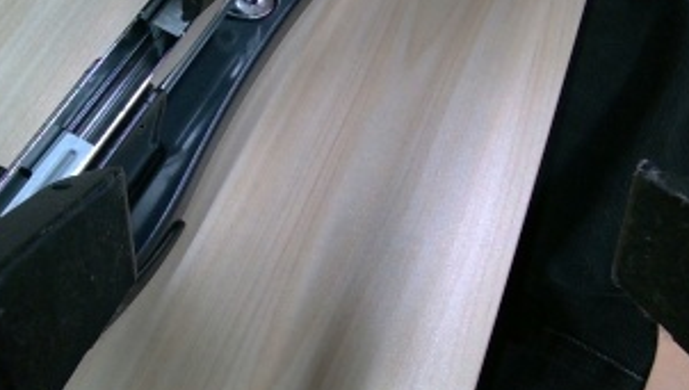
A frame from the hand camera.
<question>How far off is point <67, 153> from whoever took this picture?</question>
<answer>I'd estimate 13.4 cm.</answer>
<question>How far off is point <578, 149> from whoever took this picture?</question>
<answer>I'd estimate 24.5 cm.</answer>
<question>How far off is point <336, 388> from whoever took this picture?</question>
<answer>I'd estimate 16.5 cm.</answer>
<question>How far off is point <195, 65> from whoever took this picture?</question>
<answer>I'd estimate 17.5 cm.</answer>
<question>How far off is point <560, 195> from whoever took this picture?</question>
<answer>I'd estimate 23.9 cm.</answer>
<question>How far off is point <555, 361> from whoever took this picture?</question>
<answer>I'd estimate 20.1 cm.</answer>
